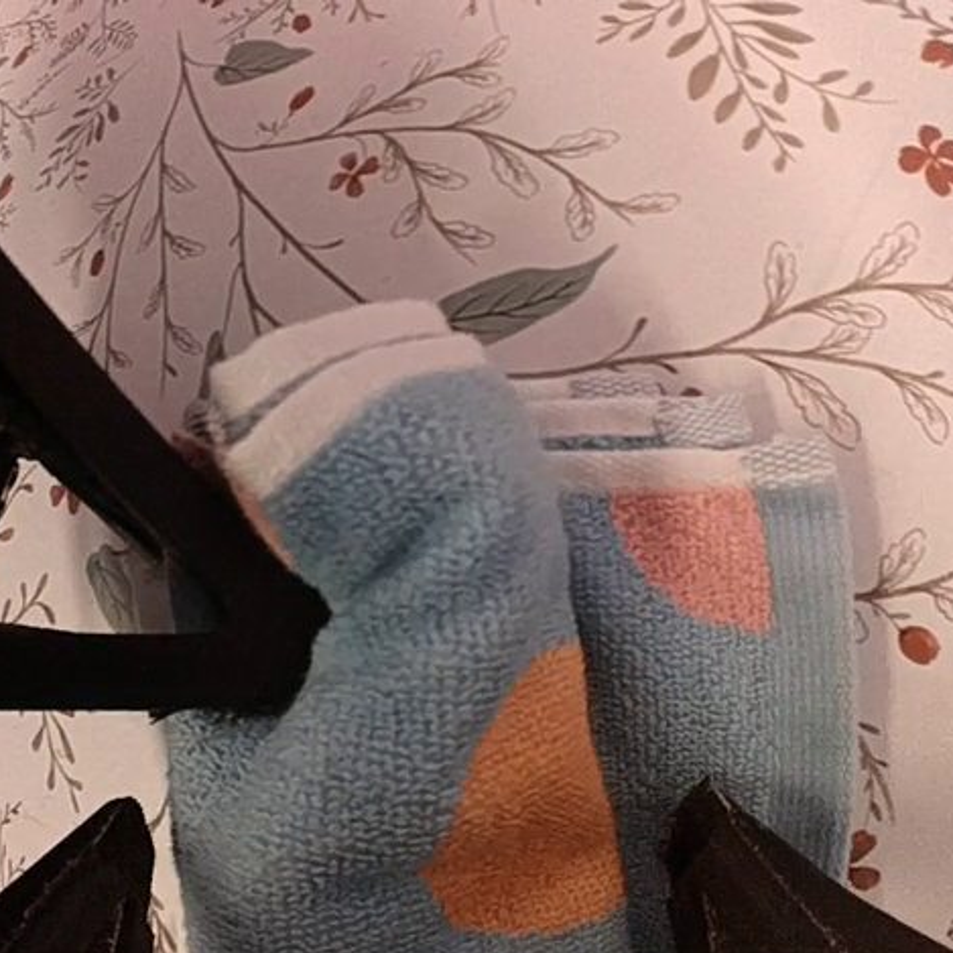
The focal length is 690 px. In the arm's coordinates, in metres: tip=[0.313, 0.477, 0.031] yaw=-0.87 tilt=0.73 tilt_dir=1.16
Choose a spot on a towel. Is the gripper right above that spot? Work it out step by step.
Towel: pixel (415, 821)
Where the gripper would land: (412, 836)
Gap right in the image ≈ 0.006 m
Gap up in the image ≈ 0.008 m
Image right, in the arm's axes = (cos(yaw), sin(yaw)) = (cos(-0.87), sin(-0.87)) = (0.645, -0.764)
Image up, in the arm's axes = (-sin(yaw), cos(yaw)) = (0.764, 0.645)
Move = gap right * image right + gap up * image up = 0.006 * (0.645, -0.764) + 0.008 * (0.764, 0.645) = (0.010, 0.001) m
Goal = tip + move = (0.313, 0.477) + (0.010, 0.001) = (0.323, 0.478) m
Length of the move = sqrt(0.010^2 + 0.001^2) = 0.010 m
Lined up (within 0.02 m)? 0.010 < 0.02, so yes
